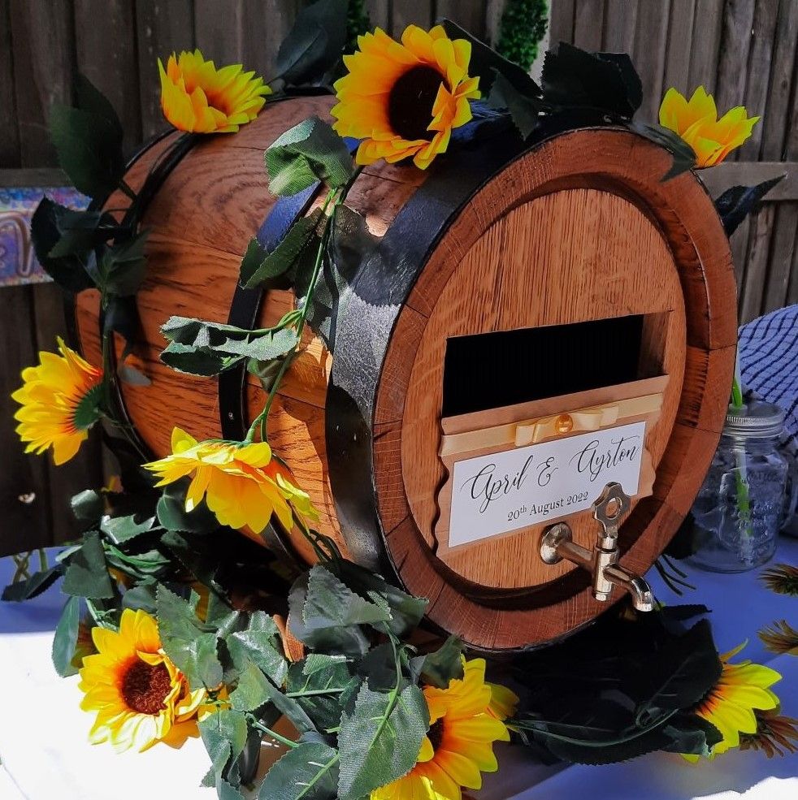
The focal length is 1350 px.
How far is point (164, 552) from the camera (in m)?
0.94
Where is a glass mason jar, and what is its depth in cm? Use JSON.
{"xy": [743, 493], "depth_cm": 107.4}
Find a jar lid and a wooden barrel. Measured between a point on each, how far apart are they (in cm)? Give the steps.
Jar lid: pixel (754, 420), depth ≈ 106.3 cm
Wooden barrel: pixel (462, 346), depth ≈ 84.0 cm
Gap in the image plane ≈ 24.5 cm
Depth gap = 106.3 - 84.0 = 22.3 cm
Straight-line distance = sqrt(gap in the image plane^2 + depth gap^2) = sqrt(24.5^2 + 22.3^2) = 33.1 cm
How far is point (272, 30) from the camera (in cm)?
140.8
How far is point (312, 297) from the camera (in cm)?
77.0
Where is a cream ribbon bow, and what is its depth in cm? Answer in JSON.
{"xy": [565, 422], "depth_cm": 84.8}
